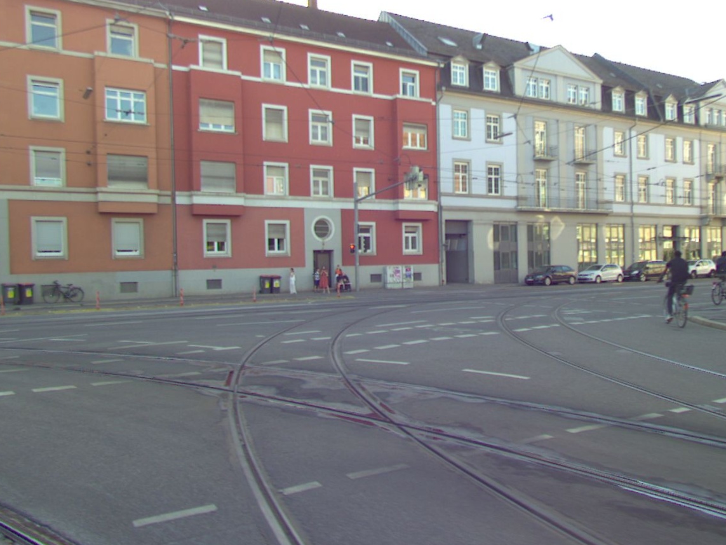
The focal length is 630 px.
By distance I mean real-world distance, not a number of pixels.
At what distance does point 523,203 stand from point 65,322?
117ft

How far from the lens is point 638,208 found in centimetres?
5406

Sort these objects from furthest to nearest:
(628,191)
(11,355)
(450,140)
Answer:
(628,191)
(450,140)
(11,355)

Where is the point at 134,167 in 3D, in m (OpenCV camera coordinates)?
(-11.92, -5.36, 33.72)

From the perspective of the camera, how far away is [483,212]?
45681 millimetres

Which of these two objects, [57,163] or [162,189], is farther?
[162,189]

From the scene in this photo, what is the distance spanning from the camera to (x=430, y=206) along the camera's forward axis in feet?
140

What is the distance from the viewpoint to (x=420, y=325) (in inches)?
556

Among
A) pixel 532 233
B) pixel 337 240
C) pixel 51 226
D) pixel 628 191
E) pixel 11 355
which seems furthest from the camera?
pixel 628 191

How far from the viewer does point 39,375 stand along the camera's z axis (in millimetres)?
9089

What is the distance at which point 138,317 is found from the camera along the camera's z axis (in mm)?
20169

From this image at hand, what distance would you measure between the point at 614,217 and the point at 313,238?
27.9m

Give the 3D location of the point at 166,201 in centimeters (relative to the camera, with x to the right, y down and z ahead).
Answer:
(-1066, -375, 3485)

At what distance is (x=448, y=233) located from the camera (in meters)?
48.0

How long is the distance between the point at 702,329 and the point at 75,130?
3053cm

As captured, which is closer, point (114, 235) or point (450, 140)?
point (114, 235)

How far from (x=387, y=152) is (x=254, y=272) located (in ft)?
39.0

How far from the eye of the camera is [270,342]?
485 inches

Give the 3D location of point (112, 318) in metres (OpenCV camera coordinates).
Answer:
(-7.75, 1.38, 20.01)

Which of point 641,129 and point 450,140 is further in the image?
point 641,129

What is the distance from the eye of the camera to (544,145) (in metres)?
49.0

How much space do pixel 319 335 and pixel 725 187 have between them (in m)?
60.4

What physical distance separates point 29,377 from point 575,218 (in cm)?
4703
